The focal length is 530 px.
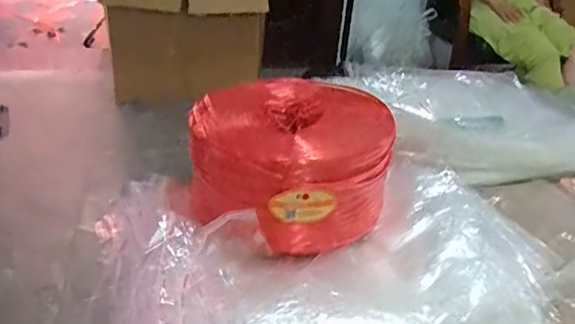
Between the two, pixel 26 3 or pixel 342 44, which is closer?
pixel 26 3

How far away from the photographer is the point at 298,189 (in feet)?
1.89

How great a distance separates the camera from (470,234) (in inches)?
24.18

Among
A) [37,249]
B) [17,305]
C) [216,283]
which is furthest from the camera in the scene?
[37,249]

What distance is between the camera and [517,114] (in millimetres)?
941

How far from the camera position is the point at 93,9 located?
8.028 feet

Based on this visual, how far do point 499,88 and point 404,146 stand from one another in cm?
40.5

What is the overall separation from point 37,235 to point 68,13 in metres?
1.35

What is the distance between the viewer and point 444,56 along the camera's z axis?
2740 millimetres

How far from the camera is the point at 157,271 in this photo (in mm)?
521

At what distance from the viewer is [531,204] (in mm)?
734

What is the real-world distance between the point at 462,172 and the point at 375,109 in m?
0.22

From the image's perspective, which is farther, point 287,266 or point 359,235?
point 359,235

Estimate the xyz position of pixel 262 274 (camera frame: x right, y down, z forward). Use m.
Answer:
(-0.026, 0.120, 0.562)

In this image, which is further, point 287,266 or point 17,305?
point 17,305

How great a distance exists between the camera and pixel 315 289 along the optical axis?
1.727ft

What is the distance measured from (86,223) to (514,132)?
1.24 meters

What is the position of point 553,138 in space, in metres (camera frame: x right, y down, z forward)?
(0.434, -0.038, 0.861)

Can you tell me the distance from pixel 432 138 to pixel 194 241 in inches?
16.61

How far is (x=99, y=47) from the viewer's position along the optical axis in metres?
2.50

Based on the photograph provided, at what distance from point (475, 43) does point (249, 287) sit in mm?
2415

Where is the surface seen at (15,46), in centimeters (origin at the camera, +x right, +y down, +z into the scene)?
(-126.4, -53.3, 245.0)

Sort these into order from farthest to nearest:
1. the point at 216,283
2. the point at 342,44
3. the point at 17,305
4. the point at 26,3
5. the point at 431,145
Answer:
the point at 342,44, the point at 26,3, the point at 17,305, the point at 431,145, the point at 216,283
